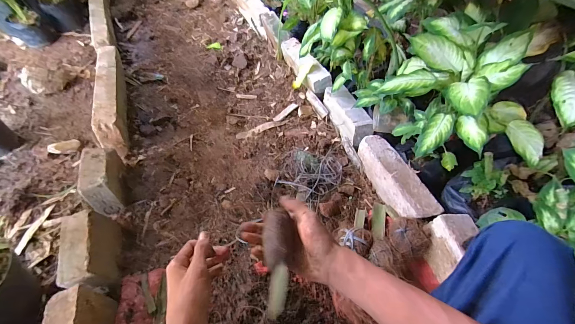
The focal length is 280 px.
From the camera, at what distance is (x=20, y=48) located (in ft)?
4.798

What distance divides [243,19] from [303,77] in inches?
30.39

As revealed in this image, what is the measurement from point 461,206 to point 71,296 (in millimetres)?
934

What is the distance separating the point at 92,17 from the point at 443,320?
1772 mm

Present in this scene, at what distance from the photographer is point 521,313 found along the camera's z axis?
1.027 ft

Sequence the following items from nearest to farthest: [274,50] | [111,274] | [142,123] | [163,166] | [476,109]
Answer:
[476,109]
[111,274]
[163,166]
[142,123]
[274,50]

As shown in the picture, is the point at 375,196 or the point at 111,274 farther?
the point at 375,196

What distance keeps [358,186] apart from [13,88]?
1.537 m

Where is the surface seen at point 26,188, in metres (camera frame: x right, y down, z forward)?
(-0.849, 0.085, 0.913)

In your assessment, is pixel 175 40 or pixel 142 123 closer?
pixel 142 123

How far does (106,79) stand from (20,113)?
431mm

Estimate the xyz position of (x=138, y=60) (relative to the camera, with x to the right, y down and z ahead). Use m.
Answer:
(-0.732, -0.499, 1.385)

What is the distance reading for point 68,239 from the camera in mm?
670

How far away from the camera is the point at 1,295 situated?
24.79 inches

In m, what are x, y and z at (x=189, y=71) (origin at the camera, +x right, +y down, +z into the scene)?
(-0.469, -0.432, 1.342)

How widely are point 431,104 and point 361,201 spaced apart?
1.114ft

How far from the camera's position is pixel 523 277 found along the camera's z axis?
0.323 meters

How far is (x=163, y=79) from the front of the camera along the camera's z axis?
1.294 meters

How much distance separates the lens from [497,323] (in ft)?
1.051

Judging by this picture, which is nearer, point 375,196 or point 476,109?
point 476,109

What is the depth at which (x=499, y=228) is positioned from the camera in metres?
0.360

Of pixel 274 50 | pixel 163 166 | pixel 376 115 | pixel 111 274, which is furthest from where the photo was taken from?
pixel 274 50

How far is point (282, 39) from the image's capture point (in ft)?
4.200
